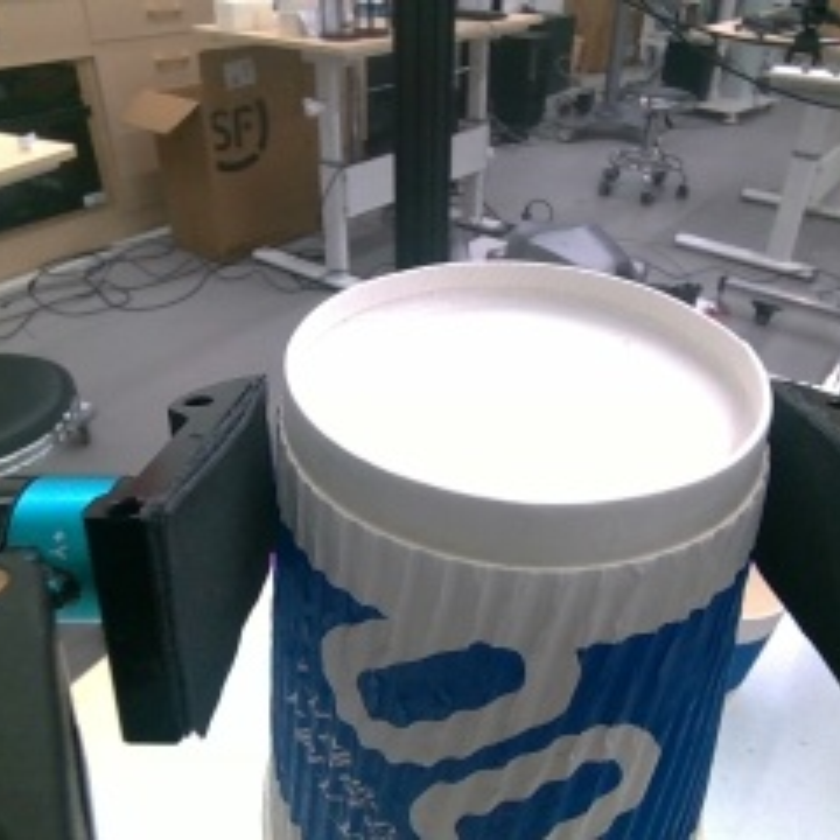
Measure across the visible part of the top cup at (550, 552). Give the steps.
Actual size ≈ 4.8 cm
Endpoints: (280, 550), (745, 554)
Size in the image = sqrt((745 - 280)^2 + (554 - 550)^2) = 465 px
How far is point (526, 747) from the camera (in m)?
0.072
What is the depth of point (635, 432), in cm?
8.1
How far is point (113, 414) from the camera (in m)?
1.802
